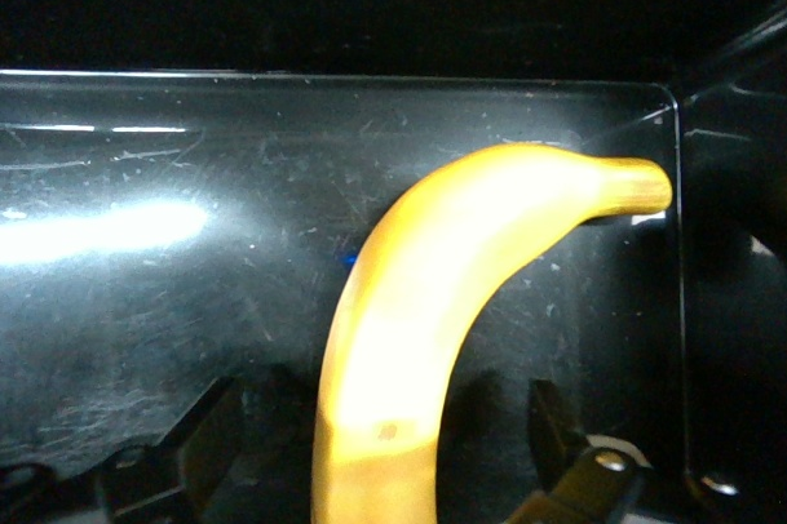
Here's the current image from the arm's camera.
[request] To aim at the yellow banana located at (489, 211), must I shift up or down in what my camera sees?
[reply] up
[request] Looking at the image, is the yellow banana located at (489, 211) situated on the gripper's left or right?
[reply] right
